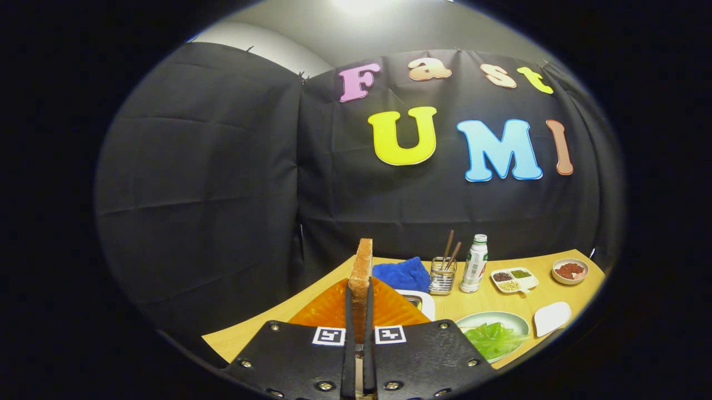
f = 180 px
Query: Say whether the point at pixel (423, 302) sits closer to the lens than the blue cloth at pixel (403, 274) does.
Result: yes
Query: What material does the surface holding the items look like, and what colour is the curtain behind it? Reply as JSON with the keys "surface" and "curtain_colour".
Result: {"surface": "light wood", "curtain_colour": "black"}
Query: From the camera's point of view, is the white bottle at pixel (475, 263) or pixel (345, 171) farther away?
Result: pixel (345, 171)
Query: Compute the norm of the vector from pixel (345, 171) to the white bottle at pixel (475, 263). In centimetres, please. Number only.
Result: 71.4
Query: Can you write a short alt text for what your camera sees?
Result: A gripper holds a slice of bread above a table of food items, with colourful letters on the curtain behind.
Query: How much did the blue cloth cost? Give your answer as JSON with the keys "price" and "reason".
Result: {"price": null, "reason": "I can't tell what the cloth cost from a photo, and no price is visible."}
